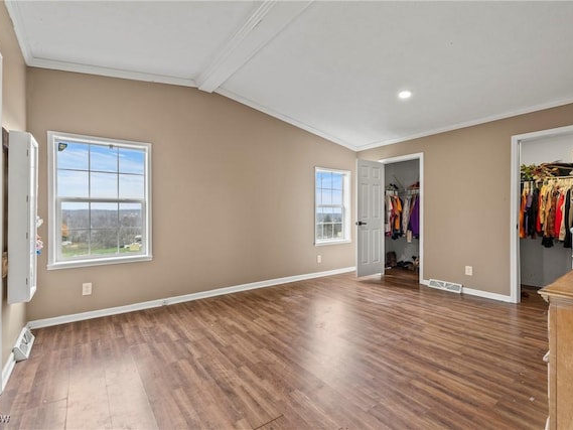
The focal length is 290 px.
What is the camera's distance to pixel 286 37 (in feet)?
8.98

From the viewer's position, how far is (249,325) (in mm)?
2943

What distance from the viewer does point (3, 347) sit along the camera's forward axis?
1.92m

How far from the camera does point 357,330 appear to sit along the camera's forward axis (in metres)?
2.86

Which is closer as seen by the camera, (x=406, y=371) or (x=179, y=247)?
(x=406, y=371)

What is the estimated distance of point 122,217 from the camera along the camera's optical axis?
3.35 metres

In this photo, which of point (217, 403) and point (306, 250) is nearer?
point (217, 403)

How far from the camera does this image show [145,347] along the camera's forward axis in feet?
8.00

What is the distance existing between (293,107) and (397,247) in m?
3.74

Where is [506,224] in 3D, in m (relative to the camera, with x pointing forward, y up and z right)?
(3.85, -0.12, 2.82)

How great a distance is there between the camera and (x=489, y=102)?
3604 millimetres

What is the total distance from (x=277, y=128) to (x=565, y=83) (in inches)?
133

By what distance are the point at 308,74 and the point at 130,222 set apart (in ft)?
8.91

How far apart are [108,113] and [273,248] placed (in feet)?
9.19

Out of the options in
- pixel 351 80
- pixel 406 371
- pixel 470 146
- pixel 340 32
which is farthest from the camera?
pixel 470 146

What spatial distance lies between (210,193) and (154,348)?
206cm

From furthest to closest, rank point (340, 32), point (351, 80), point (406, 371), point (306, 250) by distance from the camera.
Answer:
1. point (306, 250)
2. point (351, 80)
3. point (340, 32)
4. point (406, 371)

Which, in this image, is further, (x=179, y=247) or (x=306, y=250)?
(x=306, y=250)

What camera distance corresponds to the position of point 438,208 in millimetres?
4529

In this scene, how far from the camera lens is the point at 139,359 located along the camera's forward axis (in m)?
2.26

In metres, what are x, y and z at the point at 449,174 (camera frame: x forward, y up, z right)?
(4.40, 0.60, 2.41)

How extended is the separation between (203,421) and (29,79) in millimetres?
3464

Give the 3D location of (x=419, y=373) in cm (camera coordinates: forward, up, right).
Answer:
(212, -113, 95)
